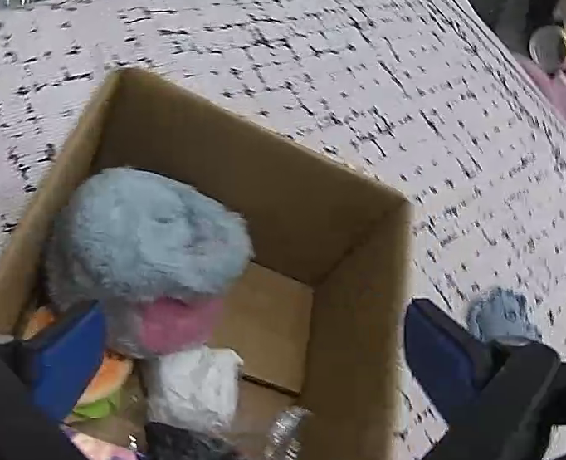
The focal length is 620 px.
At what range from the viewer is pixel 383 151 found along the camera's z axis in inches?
18.08

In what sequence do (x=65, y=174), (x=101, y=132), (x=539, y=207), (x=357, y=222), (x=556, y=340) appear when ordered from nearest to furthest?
1. (x=65, y=174)
2. (x=101, y=132)
3. (x=357, y=222)
4. (x=556, y=340)
5. (x=539, y=207)

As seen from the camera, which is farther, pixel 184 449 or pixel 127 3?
pixel 127 3

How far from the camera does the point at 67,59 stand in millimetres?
355

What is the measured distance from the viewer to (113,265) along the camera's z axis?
0.739 ft

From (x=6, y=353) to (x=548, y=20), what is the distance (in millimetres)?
838

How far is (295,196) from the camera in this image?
302 mm

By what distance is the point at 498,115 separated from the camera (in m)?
0.555

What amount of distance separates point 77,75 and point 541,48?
66.3 centimetres

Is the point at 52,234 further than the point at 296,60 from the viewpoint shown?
No

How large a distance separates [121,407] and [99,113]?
13.1 centimetres

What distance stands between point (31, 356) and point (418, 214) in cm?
37.4

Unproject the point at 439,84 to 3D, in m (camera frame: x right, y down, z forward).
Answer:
(0.142, -0.129, 0.535)

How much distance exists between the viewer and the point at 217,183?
0.994 ft

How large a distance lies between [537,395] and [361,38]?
468 millimetres

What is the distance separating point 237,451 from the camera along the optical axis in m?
0.258

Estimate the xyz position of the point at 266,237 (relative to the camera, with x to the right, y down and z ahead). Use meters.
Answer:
(-0.009, 0.004, 0.328)

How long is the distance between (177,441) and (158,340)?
47 millimetres

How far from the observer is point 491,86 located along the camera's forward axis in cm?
57.5

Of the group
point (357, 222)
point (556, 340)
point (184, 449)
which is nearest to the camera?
point (184, 449)

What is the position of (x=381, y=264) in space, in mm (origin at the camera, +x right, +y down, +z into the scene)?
(46, 16, 288)

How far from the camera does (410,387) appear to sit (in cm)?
35.3

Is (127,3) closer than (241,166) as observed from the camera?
No
